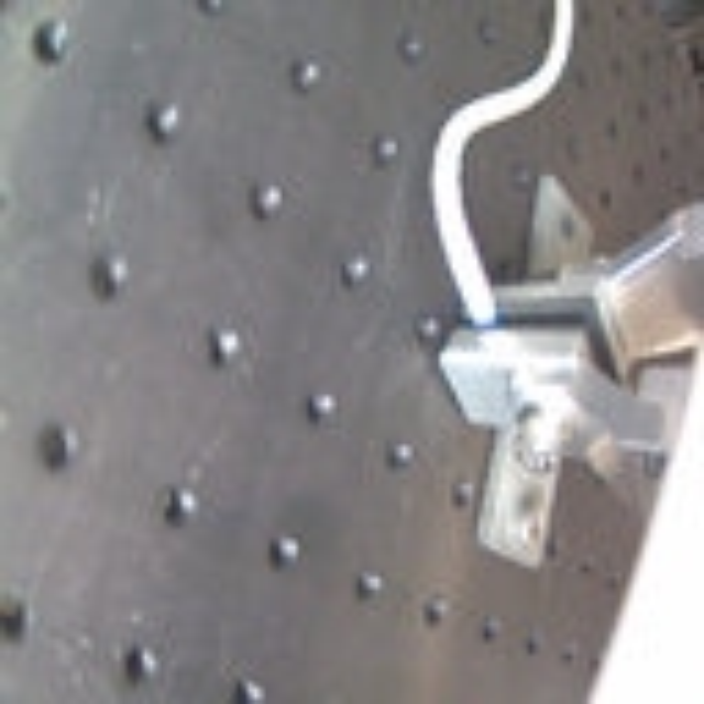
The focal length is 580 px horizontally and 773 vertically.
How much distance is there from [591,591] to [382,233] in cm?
13.4

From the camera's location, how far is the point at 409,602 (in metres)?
0.141

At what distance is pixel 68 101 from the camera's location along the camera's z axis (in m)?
0.094

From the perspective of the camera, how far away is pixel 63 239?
9.4cm

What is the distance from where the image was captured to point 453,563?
0.494 ft

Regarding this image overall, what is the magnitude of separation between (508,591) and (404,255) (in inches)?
3.29

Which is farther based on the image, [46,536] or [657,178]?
[657,178]

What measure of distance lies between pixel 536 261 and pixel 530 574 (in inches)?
2.91

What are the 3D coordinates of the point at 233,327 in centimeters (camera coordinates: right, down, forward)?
(-2.3, -0.4, 11.4)

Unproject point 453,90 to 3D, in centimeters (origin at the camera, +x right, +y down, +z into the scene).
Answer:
(3.0, -5.5, 15.4)

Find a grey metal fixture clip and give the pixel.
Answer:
(525, 481)

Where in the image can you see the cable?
(448, 173)

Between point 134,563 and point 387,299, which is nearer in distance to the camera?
point 134,563

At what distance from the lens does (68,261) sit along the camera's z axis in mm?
95

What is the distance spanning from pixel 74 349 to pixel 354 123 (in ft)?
0.244

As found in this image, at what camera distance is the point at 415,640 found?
0.142m

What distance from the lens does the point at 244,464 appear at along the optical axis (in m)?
0.115

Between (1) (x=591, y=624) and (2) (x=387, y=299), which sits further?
(1) (x=591, y=624)

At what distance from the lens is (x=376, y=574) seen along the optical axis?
13.5cm
